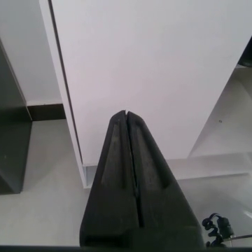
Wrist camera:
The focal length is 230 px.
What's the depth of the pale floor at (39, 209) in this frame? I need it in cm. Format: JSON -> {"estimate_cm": 55.1}
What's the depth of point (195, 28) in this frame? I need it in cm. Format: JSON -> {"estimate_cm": 27.0}
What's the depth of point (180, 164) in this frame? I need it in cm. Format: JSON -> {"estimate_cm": 61.7}
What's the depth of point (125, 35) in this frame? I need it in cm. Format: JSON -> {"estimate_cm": 26.4}
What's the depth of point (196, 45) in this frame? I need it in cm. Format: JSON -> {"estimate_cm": 28.9}
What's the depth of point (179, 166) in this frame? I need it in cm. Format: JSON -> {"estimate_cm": 61.6}
